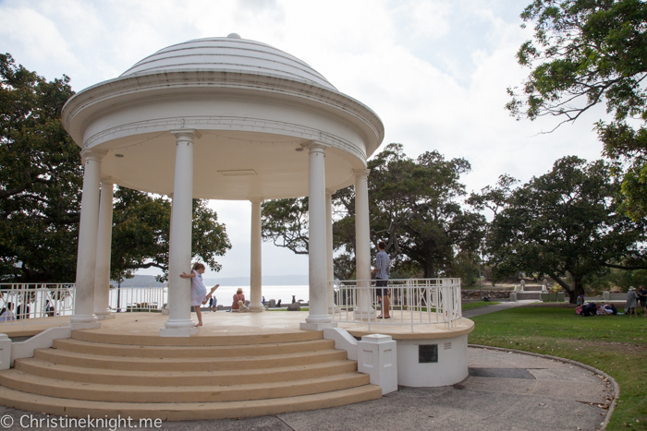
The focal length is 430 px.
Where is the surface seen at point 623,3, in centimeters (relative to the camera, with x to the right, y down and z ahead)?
(782, -554, 1132)

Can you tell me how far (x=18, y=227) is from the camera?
17750mm

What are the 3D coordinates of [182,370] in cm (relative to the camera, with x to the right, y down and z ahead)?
(-236, 260, 726)

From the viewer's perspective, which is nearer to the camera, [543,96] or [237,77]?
[237,77]

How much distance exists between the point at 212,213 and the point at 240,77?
1557 centimetres

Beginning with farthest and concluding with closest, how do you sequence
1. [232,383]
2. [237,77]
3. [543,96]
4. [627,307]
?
[627,307] > [543,96] > [237,77] > [232,383]

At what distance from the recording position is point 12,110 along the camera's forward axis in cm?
2016

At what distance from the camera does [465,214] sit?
3459cm

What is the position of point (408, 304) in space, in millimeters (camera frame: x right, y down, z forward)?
(1902, 1974, 9664)

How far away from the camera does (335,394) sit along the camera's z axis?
704 centimetres

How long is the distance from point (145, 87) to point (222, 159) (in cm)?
354

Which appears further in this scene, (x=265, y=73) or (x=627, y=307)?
(x=627, y=307)

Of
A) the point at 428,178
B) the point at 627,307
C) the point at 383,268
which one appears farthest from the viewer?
the point at 428,178

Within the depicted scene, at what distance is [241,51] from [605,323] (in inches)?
806

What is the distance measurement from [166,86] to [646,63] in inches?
446

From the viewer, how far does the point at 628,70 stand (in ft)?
35.2

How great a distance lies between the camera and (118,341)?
8297mm

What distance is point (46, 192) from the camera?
63.7ft

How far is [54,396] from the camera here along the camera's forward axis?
6.81 m

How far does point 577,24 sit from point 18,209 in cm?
2328

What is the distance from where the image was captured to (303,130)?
32.0 ft

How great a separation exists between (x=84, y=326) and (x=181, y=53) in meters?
6.75
